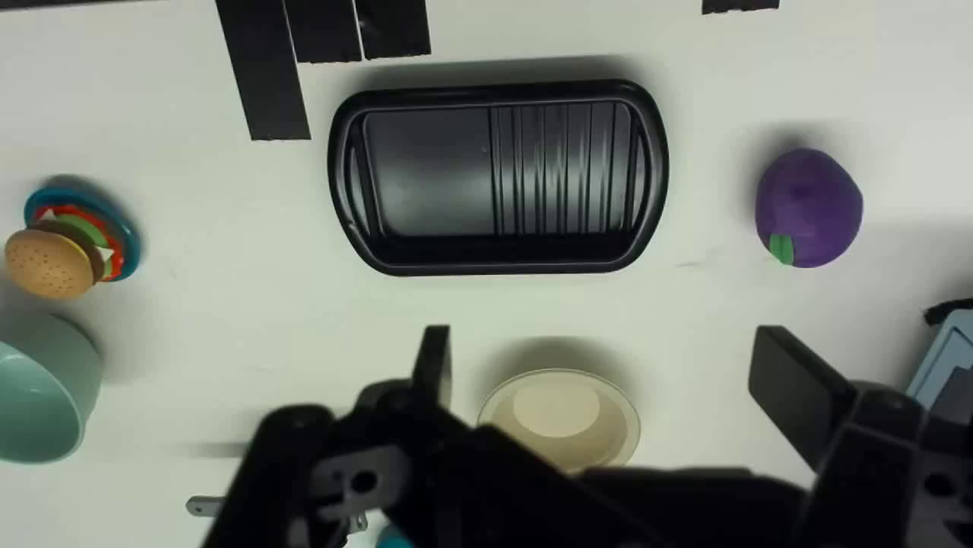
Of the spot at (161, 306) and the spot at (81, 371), the spot at (81, 371) is higher.
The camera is 43.2 centimeters above the tabletop.
